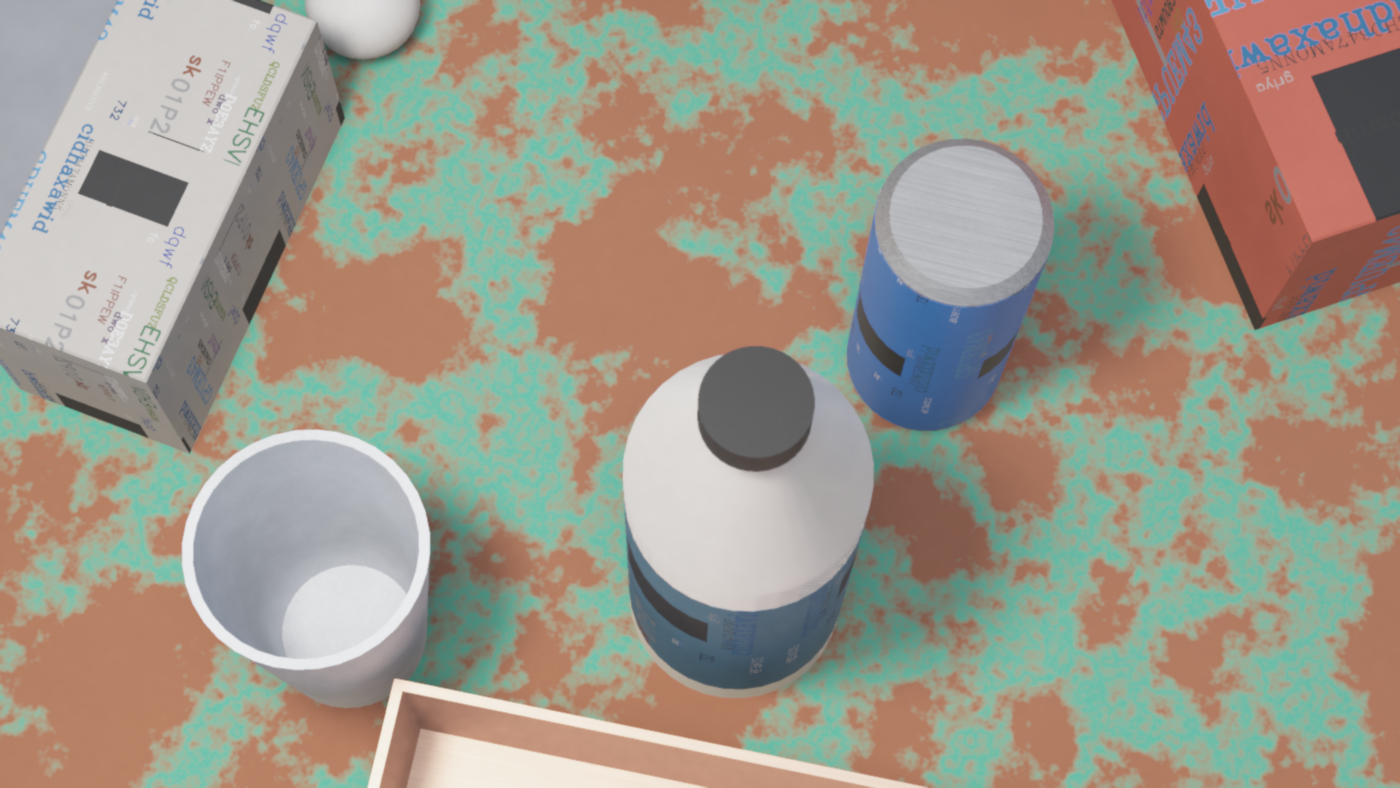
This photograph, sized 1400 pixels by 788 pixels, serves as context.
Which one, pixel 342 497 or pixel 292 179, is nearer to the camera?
pixel 342 497

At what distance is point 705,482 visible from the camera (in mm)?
694

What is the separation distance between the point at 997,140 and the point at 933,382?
0.414 ft

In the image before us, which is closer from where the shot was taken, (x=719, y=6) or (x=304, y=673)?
(x=304, y=673)

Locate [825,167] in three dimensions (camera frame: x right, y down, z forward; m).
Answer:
(0.044, -0.079, 0.918)

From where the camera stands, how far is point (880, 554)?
0.875m

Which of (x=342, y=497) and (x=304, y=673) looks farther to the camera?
(x=342, y=497)

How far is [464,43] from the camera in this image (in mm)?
930

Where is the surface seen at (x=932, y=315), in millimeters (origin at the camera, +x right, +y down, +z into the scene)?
(69, -23, 777)

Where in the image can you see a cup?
(313,564)

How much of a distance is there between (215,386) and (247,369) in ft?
0.047

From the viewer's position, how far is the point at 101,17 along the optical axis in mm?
1653

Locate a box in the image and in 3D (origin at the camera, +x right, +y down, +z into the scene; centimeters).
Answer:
(163,209), at (-16.9, -5.8, 82.4)

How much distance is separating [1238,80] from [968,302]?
0.141 meters

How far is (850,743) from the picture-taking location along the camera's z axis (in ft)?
2.808

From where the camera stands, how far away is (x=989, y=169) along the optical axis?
773mm

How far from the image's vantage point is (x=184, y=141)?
0.832m

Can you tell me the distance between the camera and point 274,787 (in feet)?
2.786

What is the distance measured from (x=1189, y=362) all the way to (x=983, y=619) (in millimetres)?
116
